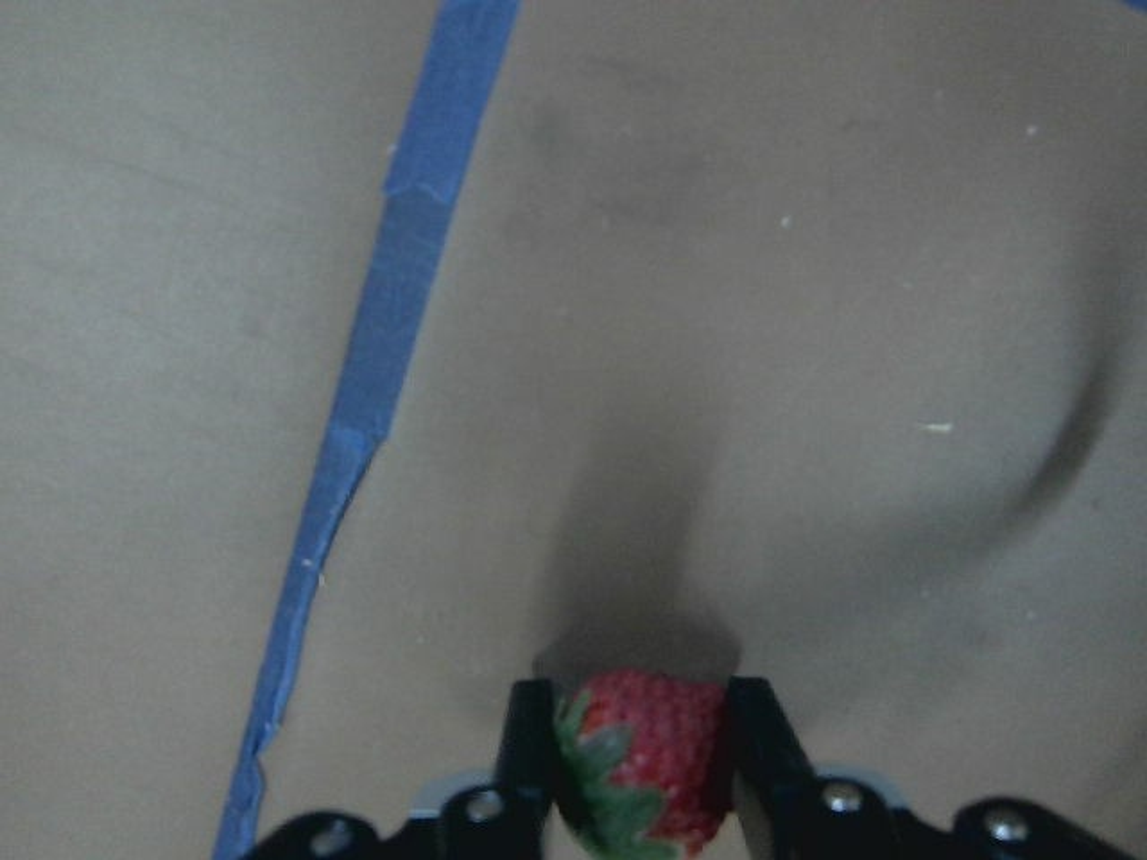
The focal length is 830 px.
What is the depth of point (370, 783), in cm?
16.6
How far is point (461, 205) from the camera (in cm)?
12.6
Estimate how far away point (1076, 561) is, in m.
0.15
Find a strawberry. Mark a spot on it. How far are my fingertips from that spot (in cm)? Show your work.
Where the fingertips would meet: pixel (639, 732), depth ≈ 16.0 cm
Strawberry: pixel (642, 748), depth ≈ 13.1 cm
Forward = object depth - fingertip depth = 13.1 - 16.0 = -2.9 cm
Right of the fingertips ≈ -0.2 cm
Down from the fingertips ≈ -0.8 cm
Distance = √(forward² + right² + down²) = √((-2.9)² + (-0.2)² + (-0.8)²) = 3.0 cm
